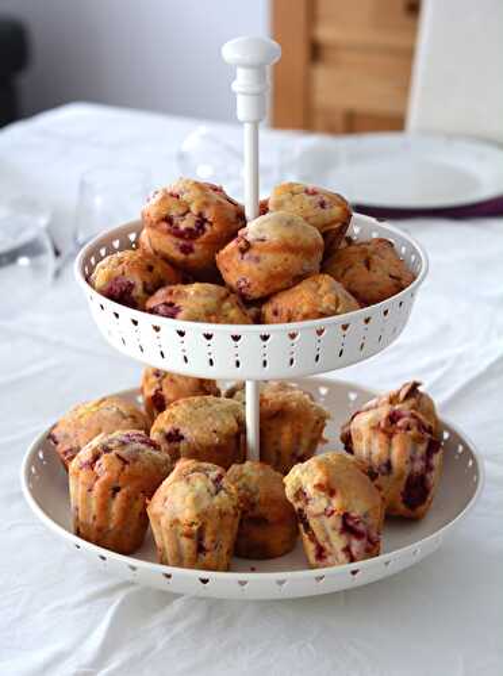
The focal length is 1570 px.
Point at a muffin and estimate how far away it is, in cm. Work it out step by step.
Pixel: (399, 448)
Opposite edges: (388, 394), (414, 518)
Span in the image = sqrt((414 - 388)^2 + (518 - 394)^2) = 127 px
True span: about 8.2 cm
Depth = focal length * true span / span in the image = 1570 * 8.2 / 127 = 101.4 cm
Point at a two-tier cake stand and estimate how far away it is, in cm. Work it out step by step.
Pixel: (257, 367)
Opposite edges: (229, 42), (277, 598)
Span in the image = sqrt((277 - 229)^2 + (598 - 42)^2) = 558 px
True span: about 33.6 cm
Depth = focal length * true span / span in the image = 1570 * 33.6 / 558 = 94.5 cm
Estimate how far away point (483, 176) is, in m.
1.721
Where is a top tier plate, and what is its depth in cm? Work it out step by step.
Pixel: (254, 338)
Opposite edges: (98, 325), (406, 322)
Span in the image = sqrt((406 - 98)^2 + (325 - 322)^2) = 308 px
True span: about 18.4 cm
Depth = focal length * true span / span in the image = 1570 * 18.4 / 308 = 93.8 cm
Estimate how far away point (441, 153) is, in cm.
180.0
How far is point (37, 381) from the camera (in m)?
1.289
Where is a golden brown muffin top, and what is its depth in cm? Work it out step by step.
Pixel: (199, 304)
Opposite edges: (149, 299), (245, 310)
Span in the image = sqrt((245 - 149)^2 + (310 - 299)^2) = 97 px
True span: about 5.9 cm
Depth = focal length * true span / span in the image = 1570 * 5.9 / 97 = 95.5 cm
